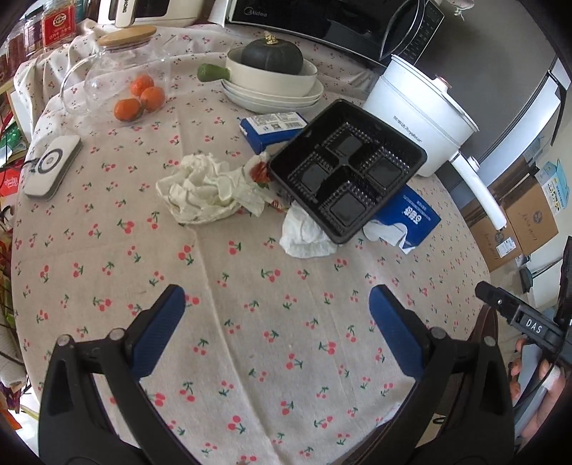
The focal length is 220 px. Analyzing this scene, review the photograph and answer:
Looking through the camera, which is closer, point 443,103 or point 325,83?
point 443,103

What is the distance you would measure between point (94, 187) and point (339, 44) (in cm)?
48.2

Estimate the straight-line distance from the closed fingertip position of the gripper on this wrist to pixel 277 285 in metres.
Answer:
0.063

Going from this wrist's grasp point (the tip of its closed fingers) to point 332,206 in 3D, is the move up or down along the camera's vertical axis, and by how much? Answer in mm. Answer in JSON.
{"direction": "up", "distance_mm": 51}

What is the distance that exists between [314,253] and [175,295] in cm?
14.6

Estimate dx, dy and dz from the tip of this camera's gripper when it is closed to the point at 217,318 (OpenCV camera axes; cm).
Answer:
(-4.6, 3.9, 2.9)

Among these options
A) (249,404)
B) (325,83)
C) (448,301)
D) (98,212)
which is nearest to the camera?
(249,404)

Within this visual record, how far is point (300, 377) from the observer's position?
15.2cm

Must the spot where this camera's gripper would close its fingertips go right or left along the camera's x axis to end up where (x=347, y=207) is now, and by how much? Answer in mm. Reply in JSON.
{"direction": "right", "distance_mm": 63}

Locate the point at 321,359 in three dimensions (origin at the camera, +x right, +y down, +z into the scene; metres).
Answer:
(0.039, 0.118, 0.165)

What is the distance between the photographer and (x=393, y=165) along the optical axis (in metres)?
0.177

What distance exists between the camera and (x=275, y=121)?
0.886 ft

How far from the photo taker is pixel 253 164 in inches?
8.39

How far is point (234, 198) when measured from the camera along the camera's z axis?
168mm

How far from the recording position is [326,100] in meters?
0.408

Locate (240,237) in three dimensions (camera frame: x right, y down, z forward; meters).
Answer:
(-0.033, 0.011, 0.202)

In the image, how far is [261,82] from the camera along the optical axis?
0.846 ft

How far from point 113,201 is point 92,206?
0.026 metres

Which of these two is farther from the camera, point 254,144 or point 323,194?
point 254,144

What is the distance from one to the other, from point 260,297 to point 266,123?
211 millimetres

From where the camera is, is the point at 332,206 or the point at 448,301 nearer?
the point at 332,206

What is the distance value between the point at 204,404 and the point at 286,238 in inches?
6.32

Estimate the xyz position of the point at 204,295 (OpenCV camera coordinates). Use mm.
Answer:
(-59, 57, 165)

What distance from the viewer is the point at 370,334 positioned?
189mm

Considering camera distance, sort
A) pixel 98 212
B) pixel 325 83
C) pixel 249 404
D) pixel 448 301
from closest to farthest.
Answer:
pixel 249 404
pixel 98 212
pixel 448 301
pixel 325 83

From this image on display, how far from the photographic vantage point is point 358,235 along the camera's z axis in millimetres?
237

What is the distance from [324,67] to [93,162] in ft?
1.560
